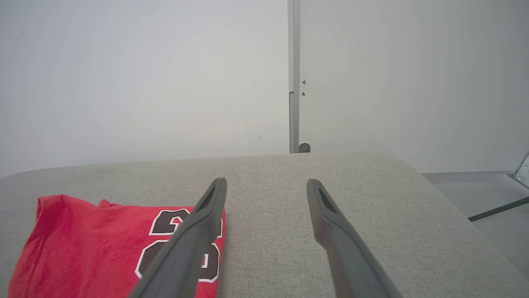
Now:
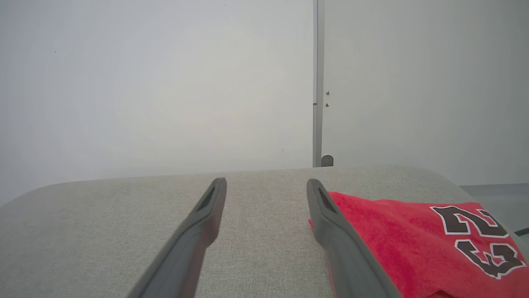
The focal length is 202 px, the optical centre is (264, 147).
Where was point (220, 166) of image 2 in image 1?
[199, 153]
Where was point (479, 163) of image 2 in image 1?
[445, 152]
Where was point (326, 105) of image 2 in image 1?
[303, 93]
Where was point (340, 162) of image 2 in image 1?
[316, 149]
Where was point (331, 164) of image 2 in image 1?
[308, 151]
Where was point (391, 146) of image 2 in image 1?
[364, 135]
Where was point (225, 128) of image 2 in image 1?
[203, 115]
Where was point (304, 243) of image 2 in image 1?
[266, 221]
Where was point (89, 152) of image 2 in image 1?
[63, 139]
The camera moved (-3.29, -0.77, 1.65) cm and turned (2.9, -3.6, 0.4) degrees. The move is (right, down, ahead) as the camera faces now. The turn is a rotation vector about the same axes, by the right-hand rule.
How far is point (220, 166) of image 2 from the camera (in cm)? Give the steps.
Match in image 1: (199, 153)
Lens distortion: small
Corrected for the turn = (199, 153) rotated by (-2.9, 3.6, -0.4) degrees = (213, 163)
Disparity in x = 213 - 220 = -7 px, too small to triangulate
Estimated depth ≈ 74.3 cm
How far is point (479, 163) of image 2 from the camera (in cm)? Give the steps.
Match in image 1: (445, 152)
Lens distortion: too large to triangulate
Estimated depth ≈ 73.8 cm
